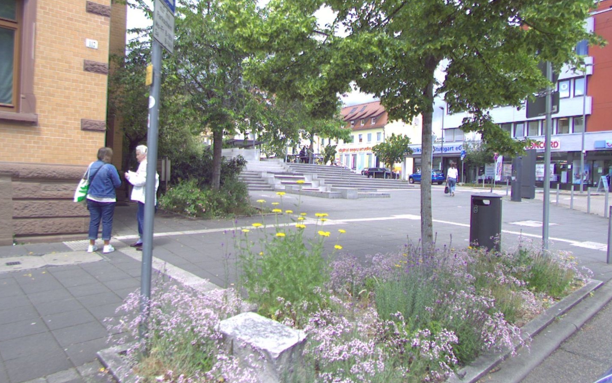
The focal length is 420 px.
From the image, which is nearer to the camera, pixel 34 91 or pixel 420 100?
pixel 420 100

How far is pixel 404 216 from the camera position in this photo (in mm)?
12355

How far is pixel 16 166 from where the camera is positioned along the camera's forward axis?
22.2ft

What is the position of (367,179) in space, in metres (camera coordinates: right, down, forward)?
(3.85, -0.77, 27.57)

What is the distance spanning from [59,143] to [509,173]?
46065 mm

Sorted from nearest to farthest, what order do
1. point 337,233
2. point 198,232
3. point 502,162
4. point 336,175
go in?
1. point 198,232
2. point 337,233
3. point 336,175
4. point 502,162

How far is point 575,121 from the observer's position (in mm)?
43460

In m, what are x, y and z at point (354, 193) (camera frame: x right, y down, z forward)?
(2.03, 0.09, 18.58)

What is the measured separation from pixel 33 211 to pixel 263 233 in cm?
425

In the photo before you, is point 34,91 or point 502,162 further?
point 502,162

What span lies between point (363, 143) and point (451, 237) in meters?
62.0

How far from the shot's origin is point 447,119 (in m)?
54.9

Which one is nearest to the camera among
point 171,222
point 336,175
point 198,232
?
point 198,232

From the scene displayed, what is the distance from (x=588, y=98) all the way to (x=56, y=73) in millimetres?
46991

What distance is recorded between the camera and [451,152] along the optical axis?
2015 inches

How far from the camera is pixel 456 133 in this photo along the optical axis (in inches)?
2138

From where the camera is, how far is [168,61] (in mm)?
3047

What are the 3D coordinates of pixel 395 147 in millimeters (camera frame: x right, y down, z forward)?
(10333, -5031, 50650)

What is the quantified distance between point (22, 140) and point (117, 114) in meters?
5.41

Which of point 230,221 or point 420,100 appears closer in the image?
point 420,100

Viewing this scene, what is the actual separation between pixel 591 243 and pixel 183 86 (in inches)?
374

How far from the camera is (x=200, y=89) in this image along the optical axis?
984 cm

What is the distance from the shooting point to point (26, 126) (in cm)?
693
